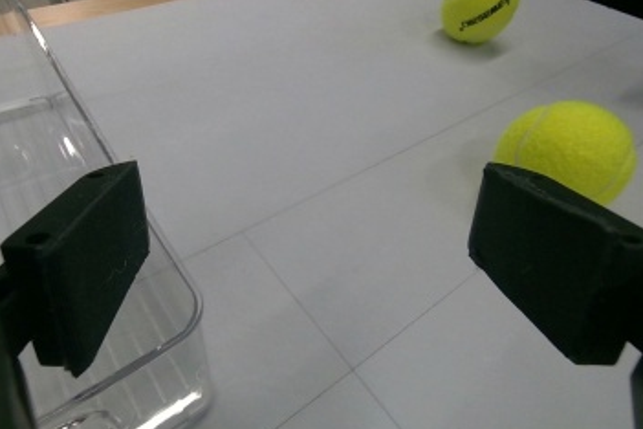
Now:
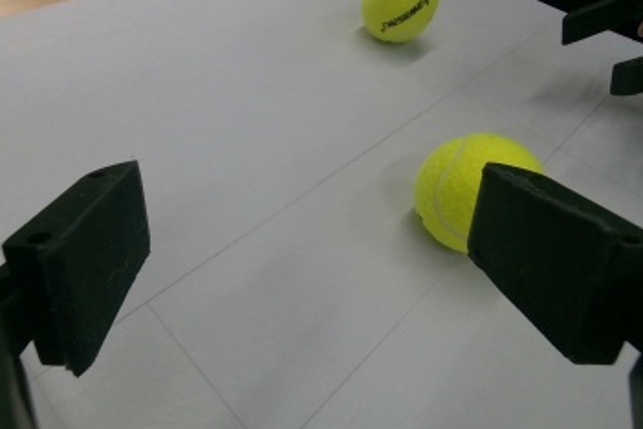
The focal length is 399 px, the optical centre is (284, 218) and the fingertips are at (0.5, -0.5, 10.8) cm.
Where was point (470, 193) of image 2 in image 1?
[552, 150]
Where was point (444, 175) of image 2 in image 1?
[527, 135]
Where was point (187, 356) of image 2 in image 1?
[277, 277]
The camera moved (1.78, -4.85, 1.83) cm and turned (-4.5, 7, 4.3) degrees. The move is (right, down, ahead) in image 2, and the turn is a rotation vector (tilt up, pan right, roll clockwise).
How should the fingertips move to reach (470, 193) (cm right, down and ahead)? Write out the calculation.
In image 1: (552, 150)
Lens distortion: small
With the camera's turn undone = (552, 150) rotated by (4.5, -7, -4.3) degrees = (484, 106)
Parallax in y = 106 - 193 = -87 px
Pixels from centre = 106 - 218 = -112 px
Depth = (focal length × move down - pixels from centre × move ahead) / parallax = (399 × (-4.85) - (-112) × 1.83) / (-87) = (-1935.15 - (-204.96)) / (-87) = -1730.19 / (-87) = 19.9 cm
Right of the camera = (x - centre x) × depth / focal length = (470 - 284) × 19.9 / 399 = 9.3 cm
Down from the camera = (y - centre y) × depth / focal length = (193 - 218) × 19.9 / 399 = -1.2 cm
From the fingertips = (right, down, depth) - fingertips = (9.3, -1.2, 19.9) - (0.5, -0.5, 10.8) = (8.8, -0.7, 9.1) cm
Between the fingers? no
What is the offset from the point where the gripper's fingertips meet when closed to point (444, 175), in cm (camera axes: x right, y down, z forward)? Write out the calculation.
In image 1: (527, 135)
Lens distortion: small
With the camera's turn undone = (527, 135) rotated by (4.5, -7, -4.3) degrees = (461, 92)
Parallax in y = 92 - 175 = -83 px
Pixels from centre = 92 - 218 = -126 px
Depth = (focal length × move down - pixels from centre × move ahead) / parallax = (399 × (-4.85) - (-126) × 1.83) / (-83) = (-1935.15 - (-230.58)) / (-83) = -1704.57 / (-83) = 20.5 cm
Right of the camera = (x - centre x) × depth / focal length = (444 - 284) × 20.5 / 399 = 8.2 cm
Down from the camera = (y - centre y) × depth / focal length = (175 - 218) × 20.5 / 399 = -2.2 cm
From the fingertips = (right, down, depth) - fingertips = (8.2, -2.2, 20.5) - (0.5, -0.5, 10.8) = (7.7, -1.7, 9.7) cm
Between the fingers? no
